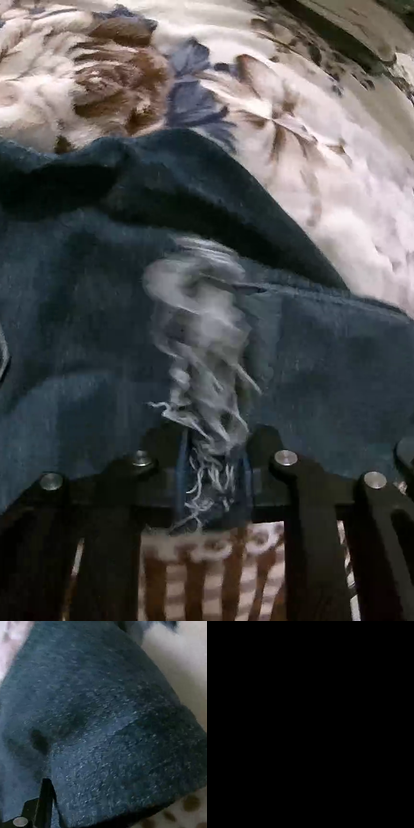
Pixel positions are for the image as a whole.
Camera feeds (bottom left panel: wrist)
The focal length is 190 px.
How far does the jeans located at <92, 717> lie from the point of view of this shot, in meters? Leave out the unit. 0.091
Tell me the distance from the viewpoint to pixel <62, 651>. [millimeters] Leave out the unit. 104
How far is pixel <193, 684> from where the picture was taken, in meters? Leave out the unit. 0.103
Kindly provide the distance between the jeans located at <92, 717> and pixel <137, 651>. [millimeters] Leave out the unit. 45
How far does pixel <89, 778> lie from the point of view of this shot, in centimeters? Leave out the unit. 8.3
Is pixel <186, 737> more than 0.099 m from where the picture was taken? nope
